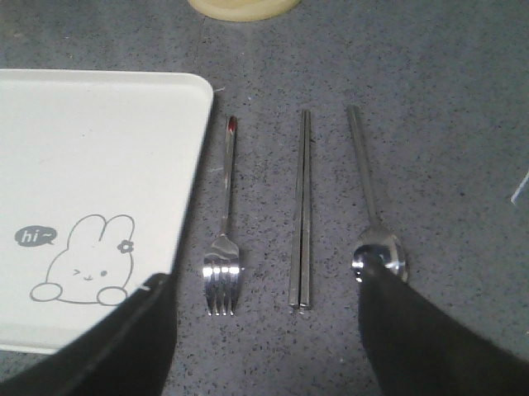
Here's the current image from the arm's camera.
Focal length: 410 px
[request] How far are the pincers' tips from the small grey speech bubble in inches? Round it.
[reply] 10 in.
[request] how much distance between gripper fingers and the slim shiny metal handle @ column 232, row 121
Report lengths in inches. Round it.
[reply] 11 in.
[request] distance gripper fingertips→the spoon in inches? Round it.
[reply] 8 in.
